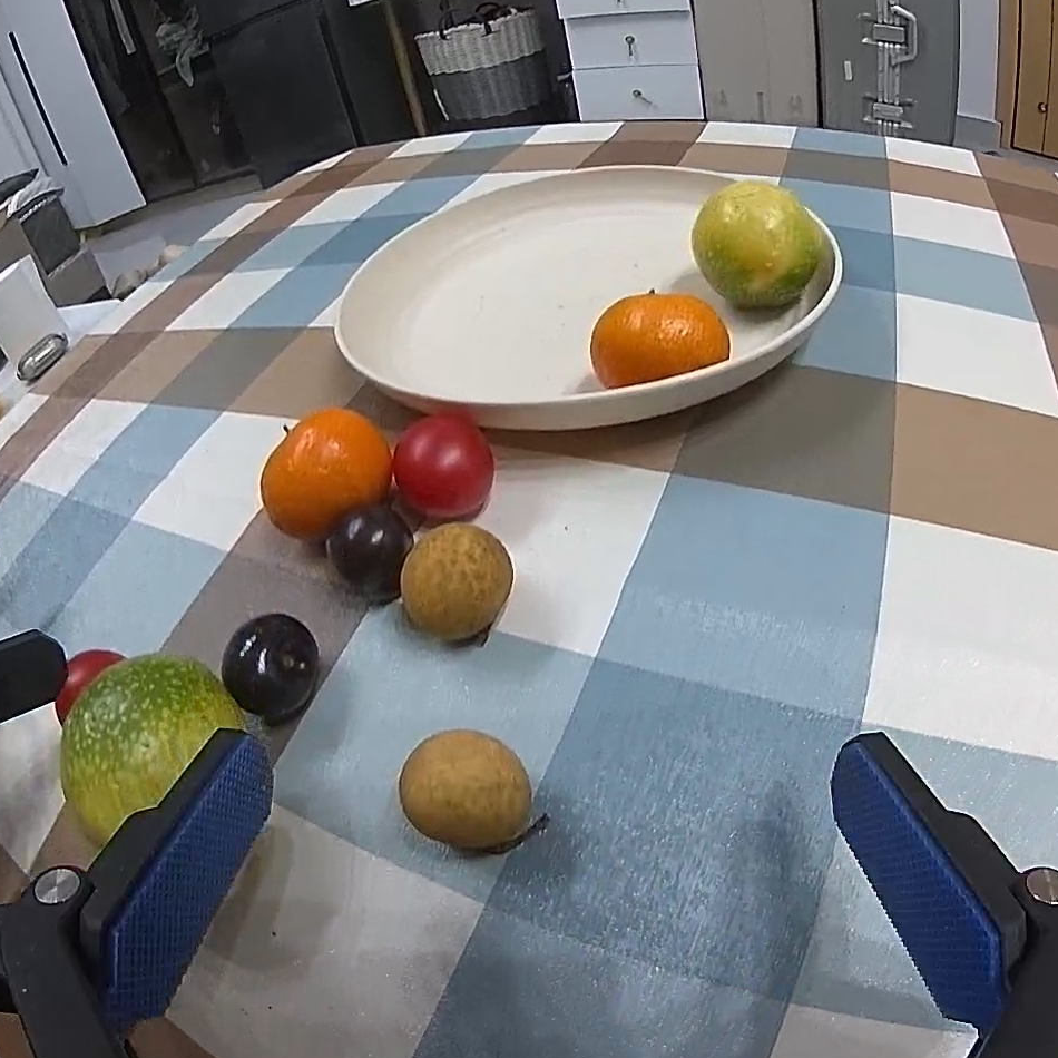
To slide the yellow-green citrus to the horizontal centre of the photo, which way should it move, right or left? Answer: Left.
Suppose the large green fruit seen at (x=143, y=741) was accidentally set down in the red tomato seen at (x=443, y=464)'s spot. To return it, should it go left or right in this view? Answer: Left.
Knock the red tomato seen at (x=443, y=464) into the large green fruit seen at (x=143, y=741): which way does the large green fruit seen at (x=143, y=741) go on camera, left or right? Answer: Left.
Would the yellow-green citrus sit on the right once the photo is rotated through 180 degrees? Answer: No.
